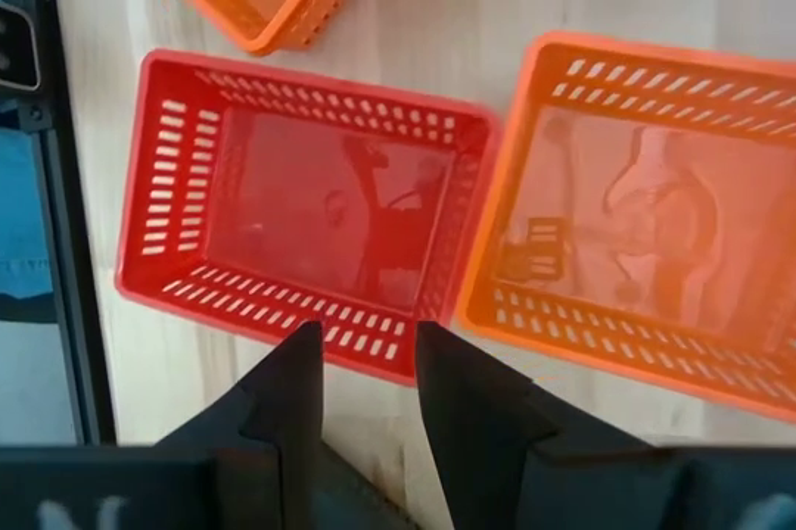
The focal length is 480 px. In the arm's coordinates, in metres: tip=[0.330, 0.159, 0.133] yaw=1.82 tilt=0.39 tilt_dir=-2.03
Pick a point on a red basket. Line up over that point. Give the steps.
Red basket: at (304, 214)
Going straight down, the gripper lands at: (429, 277)
Error right in the image ≈ -0.069 m
Error up in the image ≈ 0.030 m
Image right, in the arm's axes = (cos(yaw), sin(yaw)) = (cos(1.82), sin(1.82)) = (-0.247, 0.969)
Image up, in the arm's axes = (-sin(yaw), cos(yaw)) = (-0.969, -0.247)
Move = error right * image right + error up * image up = -0.069 * (-0.247, 0.969) + 0.030 * (-0.969, -0.247) = (-0.012, -0.074) m
Goal = tip + move = (0.330, 0.159) + (-0.012, -0.074) = (0.318, 0.085) m
Length of the move = sqrt((-0.012)^2 + (-0.074)^2) = 0.075 m
Lined up before moving (within 0.02 m)? 0.075 >= 0.02, so no
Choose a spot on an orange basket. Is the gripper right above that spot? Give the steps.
Orange basket: at (641, 206)
Going straight down, the gripper lands at: (429, 277)
Error right in the image ≈ 0.092 m
Error up in the image ≈ 0.034 m
Image right, in the arm's axes = (cos(yaw), sin(yaw)) = (cos(1.82), sin(1.82)) = (-0.247, 0.969)
Image up, in the arm's axes = (-sin(yaw), cos(yaw)) = (-0.969, -0.247)
Move = error right * image right + error up * image up = 0.092 * (-0.247, 0.969) + 0.034 * (-0.969, -0.247) = (-0.056, 0.081) m
Goal = tip + move = (0.330, 0.159) + (-0.056, 0.081) = (0.274, 0.240) m
Length of the move = sqrt((-0.056)^2 + 0.081^2) = 0.098 m
Lined up (within 0.02 m)? 0.098 >= 0.02, so no
